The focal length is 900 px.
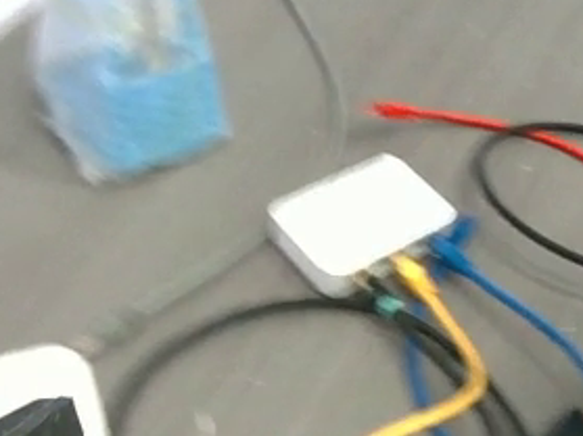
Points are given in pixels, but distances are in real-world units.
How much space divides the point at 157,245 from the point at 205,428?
140 millimetres

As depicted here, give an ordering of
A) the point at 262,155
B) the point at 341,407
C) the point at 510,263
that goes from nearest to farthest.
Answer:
the point at 341,407
the point at 510,263
the point at 262,155

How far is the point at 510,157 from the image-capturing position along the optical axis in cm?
66.2

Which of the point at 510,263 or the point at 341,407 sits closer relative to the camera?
the point at 341,407

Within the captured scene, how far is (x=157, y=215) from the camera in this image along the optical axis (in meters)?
0.613

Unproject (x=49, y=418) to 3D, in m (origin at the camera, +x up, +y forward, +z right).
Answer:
(-0.031, 0.138, -0.037)

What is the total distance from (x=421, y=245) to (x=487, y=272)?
0.048 metres

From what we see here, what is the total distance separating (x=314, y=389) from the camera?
52.4 cm

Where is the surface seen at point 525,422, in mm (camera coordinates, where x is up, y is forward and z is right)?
(-120, 512, 137)

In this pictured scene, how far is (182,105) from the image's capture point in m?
0.625

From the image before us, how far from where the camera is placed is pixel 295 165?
0.648 meters

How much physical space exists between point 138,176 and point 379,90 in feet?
0.654

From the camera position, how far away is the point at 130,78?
0.596m

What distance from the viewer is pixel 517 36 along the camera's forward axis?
76.1 cm

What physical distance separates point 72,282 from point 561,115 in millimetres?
385

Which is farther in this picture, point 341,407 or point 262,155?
point 262,155

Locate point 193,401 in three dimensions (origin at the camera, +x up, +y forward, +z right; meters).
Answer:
(-0.106, 0.516, -0.056)

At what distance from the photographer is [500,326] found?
55.8 cm

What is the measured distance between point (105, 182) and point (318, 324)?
0.184 m

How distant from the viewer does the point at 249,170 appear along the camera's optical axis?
645 mm

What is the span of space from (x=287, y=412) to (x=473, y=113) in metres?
0.299

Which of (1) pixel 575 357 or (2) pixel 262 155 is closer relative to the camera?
(1) pixel 575 357

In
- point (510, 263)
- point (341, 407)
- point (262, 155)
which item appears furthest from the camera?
point (262, 155)
